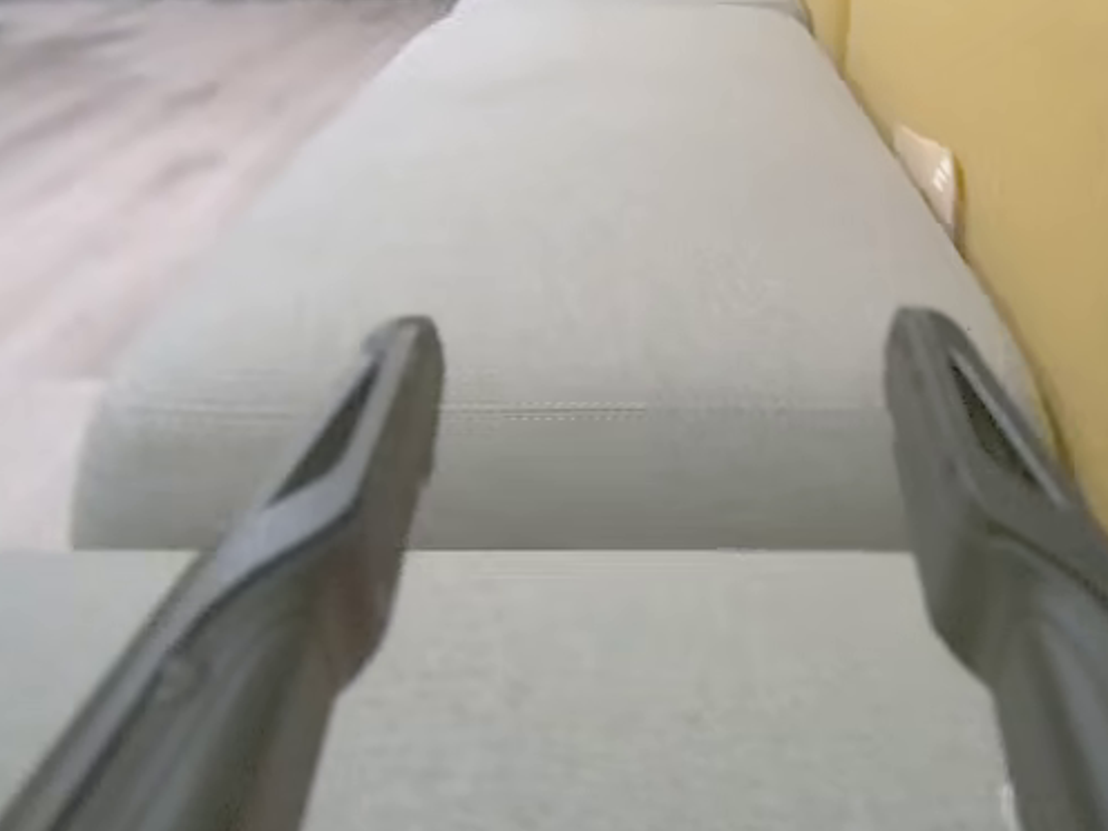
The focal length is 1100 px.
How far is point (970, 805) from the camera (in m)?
0.303
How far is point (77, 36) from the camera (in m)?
3.139
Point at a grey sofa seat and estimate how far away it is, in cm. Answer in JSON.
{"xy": [602, 184], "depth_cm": 82.2}
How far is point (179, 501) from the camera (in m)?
0.588
